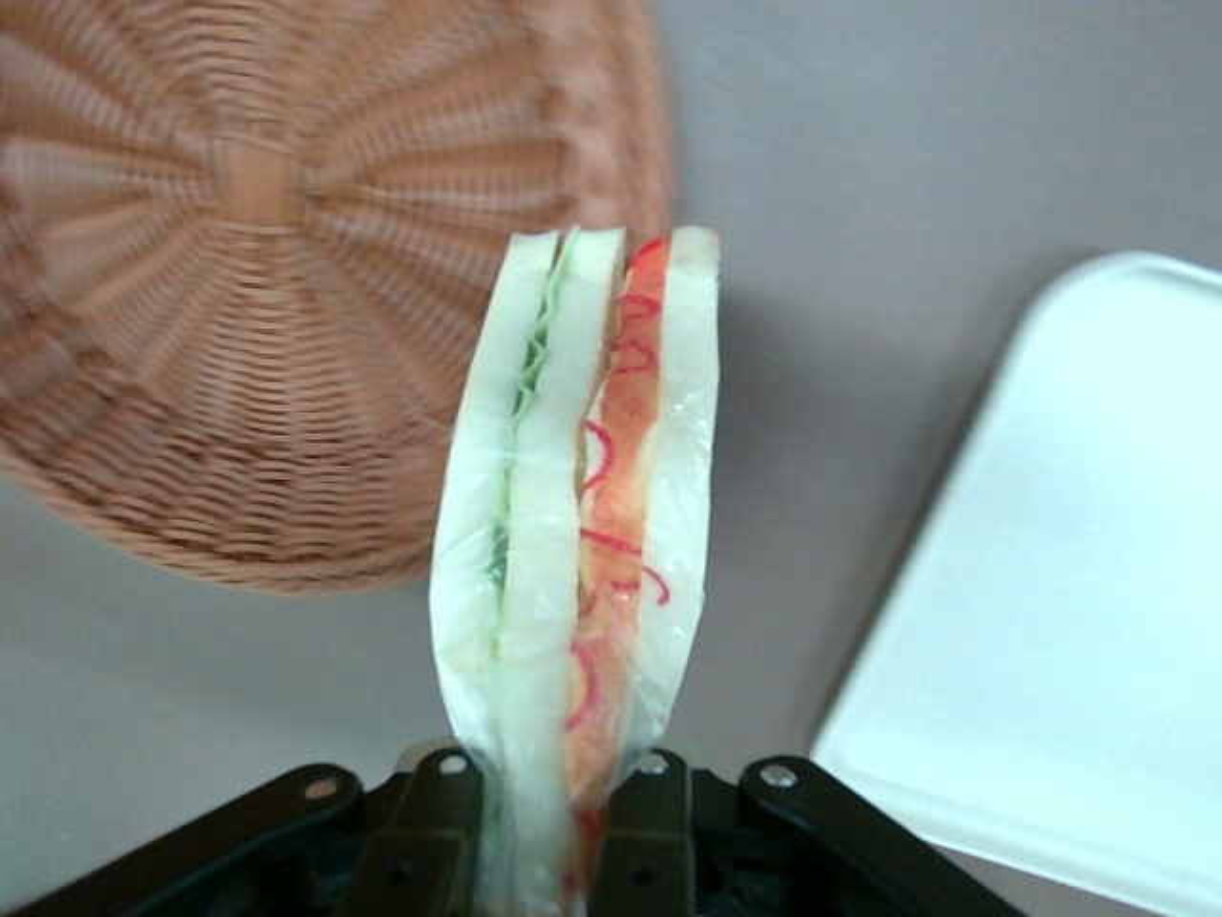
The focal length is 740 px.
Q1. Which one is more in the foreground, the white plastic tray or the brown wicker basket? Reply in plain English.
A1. When the white plastic tray and the brown wicker basket are compared by distance to the camera, the closer is the brown wicker basket.

